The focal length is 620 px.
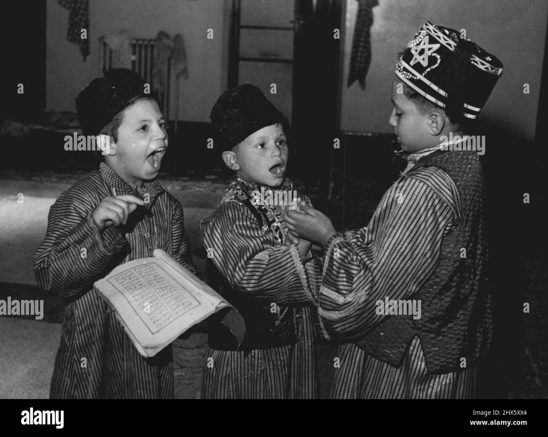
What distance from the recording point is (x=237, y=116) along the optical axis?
2004 mm

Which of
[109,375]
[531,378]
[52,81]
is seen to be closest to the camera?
[109,375]

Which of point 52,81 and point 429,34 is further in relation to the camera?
point 52,81

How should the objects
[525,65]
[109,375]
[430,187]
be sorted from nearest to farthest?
[430,187], [109,375], [525,65]

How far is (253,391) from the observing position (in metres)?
2.04

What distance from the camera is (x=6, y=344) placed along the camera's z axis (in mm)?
3471

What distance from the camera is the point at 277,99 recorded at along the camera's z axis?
8.07 metres

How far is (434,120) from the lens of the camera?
5.70 ft

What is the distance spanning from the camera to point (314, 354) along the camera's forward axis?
83.2 inches

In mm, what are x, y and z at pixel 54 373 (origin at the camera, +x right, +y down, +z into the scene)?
(-722, 508, 2039)

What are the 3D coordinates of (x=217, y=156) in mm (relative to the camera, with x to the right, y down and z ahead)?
(-699, -775, 7715)

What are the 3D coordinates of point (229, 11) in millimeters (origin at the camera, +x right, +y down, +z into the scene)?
(-575, -2654, 7949)

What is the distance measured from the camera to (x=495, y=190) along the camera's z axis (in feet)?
18.7

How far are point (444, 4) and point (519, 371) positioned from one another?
496 cm

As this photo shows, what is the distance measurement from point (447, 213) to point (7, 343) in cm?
279

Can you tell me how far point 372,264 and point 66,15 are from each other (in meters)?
7.77

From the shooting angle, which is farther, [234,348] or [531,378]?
[531,378]

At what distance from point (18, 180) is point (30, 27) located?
2.75 meters

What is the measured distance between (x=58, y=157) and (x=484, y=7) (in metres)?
5.28

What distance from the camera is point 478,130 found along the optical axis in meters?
5.80

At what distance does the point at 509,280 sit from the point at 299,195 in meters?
2.65

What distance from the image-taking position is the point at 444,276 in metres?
1.68

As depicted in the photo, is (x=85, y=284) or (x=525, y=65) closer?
(x=85, y=284)
